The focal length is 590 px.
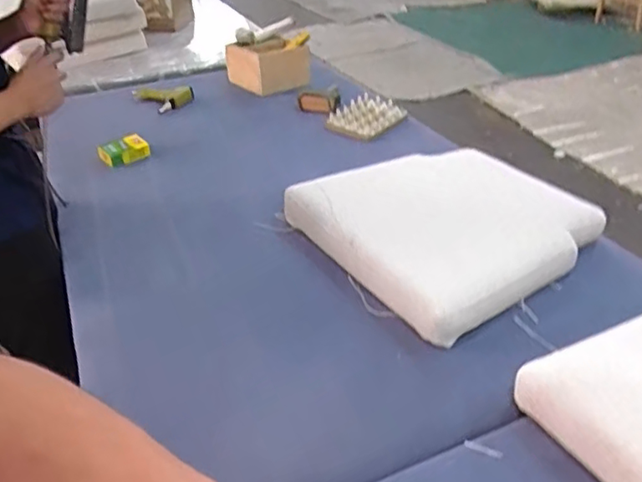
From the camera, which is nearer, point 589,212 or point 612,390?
point 612,390

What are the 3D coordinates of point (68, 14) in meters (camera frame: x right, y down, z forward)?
(-0.479, -0.429, 1.119)

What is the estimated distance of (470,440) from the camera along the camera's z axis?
0.796 meters

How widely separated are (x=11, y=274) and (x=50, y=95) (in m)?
0.360

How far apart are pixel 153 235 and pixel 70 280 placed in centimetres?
19.6

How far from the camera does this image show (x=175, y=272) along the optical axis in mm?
1147

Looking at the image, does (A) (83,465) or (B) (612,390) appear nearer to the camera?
(A) (83,465)

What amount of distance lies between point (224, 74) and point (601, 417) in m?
1.674

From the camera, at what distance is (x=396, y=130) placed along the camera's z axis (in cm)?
165.8

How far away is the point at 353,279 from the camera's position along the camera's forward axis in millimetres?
1066

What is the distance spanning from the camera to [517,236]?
104.3cm

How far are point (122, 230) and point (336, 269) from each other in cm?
51.8

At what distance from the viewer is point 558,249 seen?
3.379 feet

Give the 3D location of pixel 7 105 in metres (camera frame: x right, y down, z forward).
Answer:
(-0.539, -0.233, 1.015)

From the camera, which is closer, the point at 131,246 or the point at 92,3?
the point at 131,246

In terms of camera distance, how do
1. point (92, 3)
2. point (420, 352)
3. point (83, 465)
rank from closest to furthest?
point (83, 465)
point (420, 352)
point (92, 3)

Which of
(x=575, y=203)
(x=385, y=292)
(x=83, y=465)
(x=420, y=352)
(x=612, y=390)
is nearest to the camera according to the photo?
(x=83, y=465)

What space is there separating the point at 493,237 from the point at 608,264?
0.850 feet

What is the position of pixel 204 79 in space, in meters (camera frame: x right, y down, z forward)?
(-0.397, -0.548, 2.011)

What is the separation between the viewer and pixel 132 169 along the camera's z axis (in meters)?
1.550

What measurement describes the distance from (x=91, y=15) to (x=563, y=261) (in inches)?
70.72

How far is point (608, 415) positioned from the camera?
72.7 cm

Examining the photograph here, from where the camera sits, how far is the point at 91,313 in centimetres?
108.9
